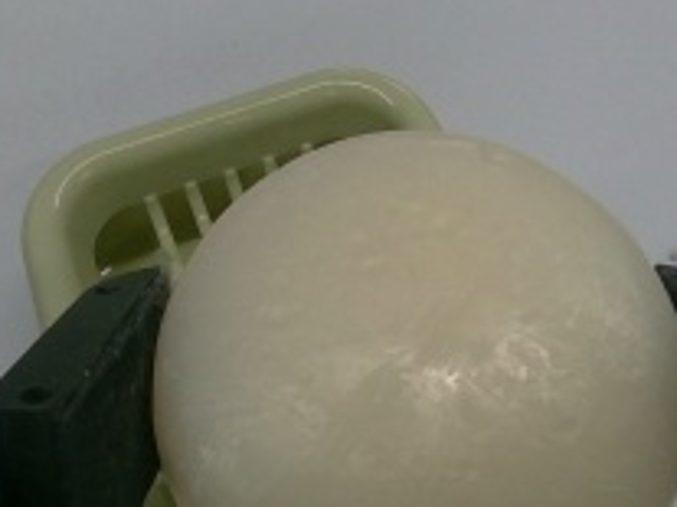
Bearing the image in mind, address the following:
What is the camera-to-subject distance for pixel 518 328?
7.4cm

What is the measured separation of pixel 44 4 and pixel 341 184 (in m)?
0.15

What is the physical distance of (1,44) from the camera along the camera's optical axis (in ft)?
0.63

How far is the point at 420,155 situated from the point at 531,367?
29 millimetres

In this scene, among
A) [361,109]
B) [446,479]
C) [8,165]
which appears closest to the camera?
[446,479]

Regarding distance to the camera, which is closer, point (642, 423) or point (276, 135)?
point (642, 423)

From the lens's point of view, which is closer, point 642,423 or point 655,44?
point 642,423

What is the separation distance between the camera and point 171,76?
18.8 cm

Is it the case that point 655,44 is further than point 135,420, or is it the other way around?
point 655,44

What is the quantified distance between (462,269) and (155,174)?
3.42 inches

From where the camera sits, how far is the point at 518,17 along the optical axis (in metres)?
0.20

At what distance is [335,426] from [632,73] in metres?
0.16

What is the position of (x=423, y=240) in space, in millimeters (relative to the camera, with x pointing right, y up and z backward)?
(9, 1, -78)

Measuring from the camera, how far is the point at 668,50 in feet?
0.65

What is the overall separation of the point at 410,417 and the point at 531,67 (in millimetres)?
147

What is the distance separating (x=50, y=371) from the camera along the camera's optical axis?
0.07 meters

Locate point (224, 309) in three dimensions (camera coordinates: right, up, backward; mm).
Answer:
(-13, -6, -80)

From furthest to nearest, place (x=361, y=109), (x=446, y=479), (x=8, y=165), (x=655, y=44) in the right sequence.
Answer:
(x=655, y=44) → (x=8, y=165) → (x=361, y=109) → (x=446, y=479)

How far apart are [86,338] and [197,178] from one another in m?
0.08

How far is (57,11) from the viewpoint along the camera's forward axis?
0.646 feet

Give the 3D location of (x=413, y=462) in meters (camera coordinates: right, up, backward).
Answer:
(0.007, -0.021, -0.069)

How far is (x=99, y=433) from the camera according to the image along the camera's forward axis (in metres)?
0.07

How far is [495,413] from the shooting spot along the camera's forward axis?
71mm
